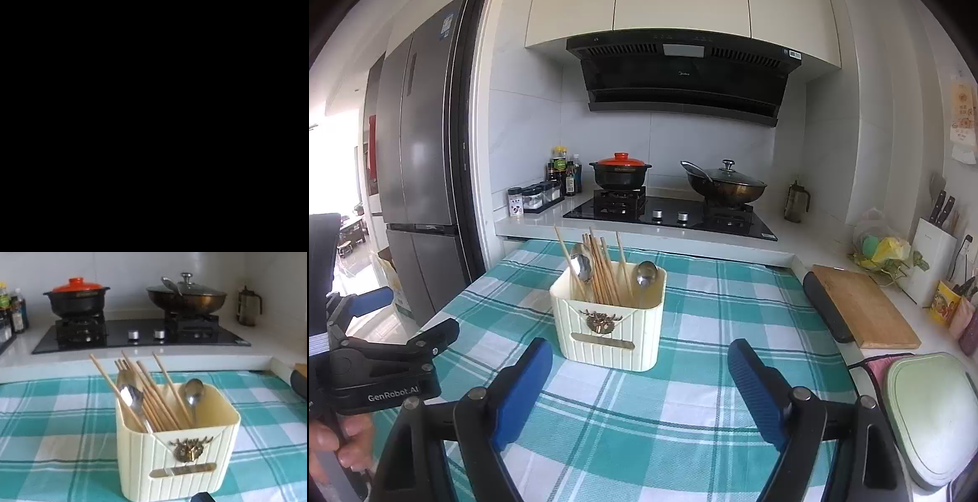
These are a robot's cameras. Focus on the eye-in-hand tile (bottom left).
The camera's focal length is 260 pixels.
> Of the cream caddy @ (178,461) and the chopsticks @ (148,397), which is a longer way from the camera? Use a full sentence.
As for the cream caddy @ (178,461) and the chopsticks @ (148,397), the farther away is the chopsticks.
> what depth is the spot at pixel (226,460) at
Use a full sentence.
The range from the camera to the spot at pixel (226,460) is 33.8cm.
> distance from camera to the spot at pixel (268,408)? Use a full sentence.
From the lens, the spot at pixel (268,408) is about 60.9cm away.
> Is the spot at pixel (74,367) or is the spot at pixel (207,396) the farther one from the camera? Use a full sentence.
Of the two, the spot at pixel (74,367) and the spot at pixel (207,396), the farther is the spot at pixel (74,367).
